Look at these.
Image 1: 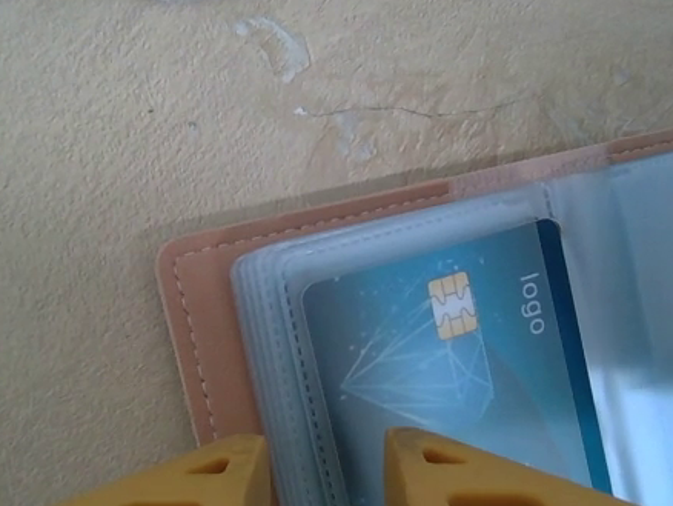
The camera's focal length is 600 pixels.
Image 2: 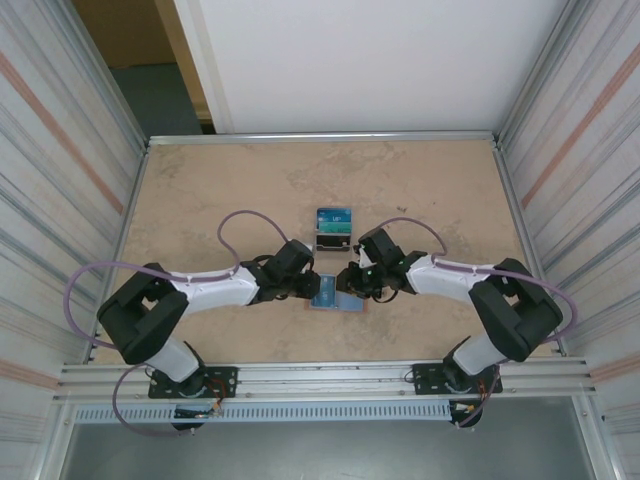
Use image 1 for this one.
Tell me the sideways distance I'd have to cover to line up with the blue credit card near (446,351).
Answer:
0.9 inches right
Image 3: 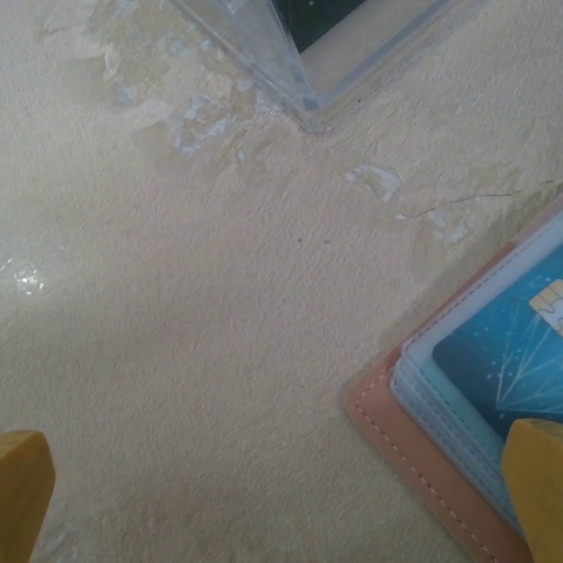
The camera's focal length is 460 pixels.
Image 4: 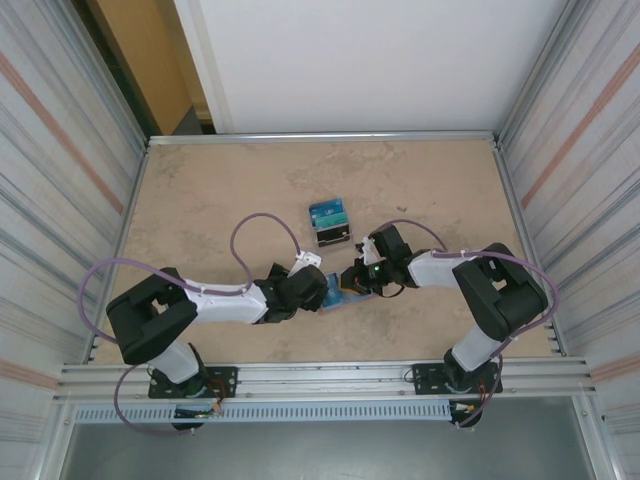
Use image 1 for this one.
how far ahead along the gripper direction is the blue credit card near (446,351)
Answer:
0.8 inches
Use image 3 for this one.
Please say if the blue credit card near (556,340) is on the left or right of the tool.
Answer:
Right
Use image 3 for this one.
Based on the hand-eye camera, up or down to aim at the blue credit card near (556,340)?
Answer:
Up
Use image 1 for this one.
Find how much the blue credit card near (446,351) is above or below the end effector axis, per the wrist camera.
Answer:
0.2 inches up
